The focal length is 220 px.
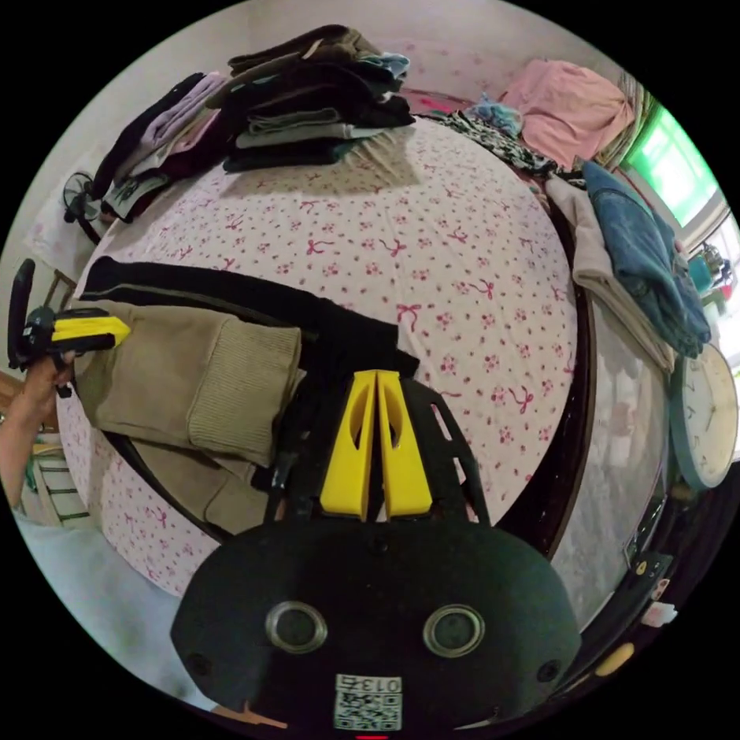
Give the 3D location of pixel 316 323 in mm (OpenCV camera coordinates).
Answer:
(-42, -37, 167)

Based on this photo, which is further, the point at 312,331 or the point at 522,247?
the point at 522,247

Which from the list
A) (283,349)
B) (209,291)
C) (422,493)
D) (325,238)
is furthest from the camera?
(325,238)

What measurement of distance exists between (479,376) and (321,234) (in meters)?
0.23

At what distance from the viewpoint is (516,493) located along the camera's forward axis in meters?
0.15

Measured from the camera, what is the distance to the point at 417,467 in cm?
6.8

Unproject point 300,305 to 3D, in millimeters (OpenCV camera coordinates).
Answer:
(-56, -52, 167)

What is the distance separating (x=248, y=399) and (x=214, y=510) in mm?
93

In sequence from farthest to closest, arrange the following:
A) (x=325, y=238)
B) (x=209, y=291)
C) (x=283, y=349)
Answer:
(x=325, y=238) > (x=209, y=291) > (x=283, y=349)

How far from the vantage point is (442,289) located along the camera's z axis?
0.661 feet

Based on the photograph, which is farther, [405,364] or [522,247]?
[522,247]

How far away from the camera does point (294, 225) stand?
0.737 ft

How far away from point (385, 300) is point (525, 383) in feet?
0.52

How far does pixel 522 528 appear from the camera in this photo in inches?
6.07

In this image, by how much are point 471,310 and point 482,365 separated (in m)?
0.06

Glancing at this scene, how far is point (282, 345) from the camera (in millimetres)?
150

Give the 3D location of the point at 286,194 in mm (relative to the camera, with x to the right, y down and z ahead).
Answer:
(-120, -252, 243)

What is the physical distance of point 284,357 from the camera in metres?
0.15

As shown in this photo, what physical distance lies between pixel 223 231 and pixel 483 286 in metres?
0.34

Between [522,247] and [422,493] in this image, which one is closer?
[422,493]

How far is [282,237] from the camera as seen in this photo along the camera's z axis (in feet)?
0.72

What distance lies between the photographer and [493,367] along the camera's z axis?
18.3 cm

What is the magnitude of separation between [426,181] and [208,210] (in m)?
0.35
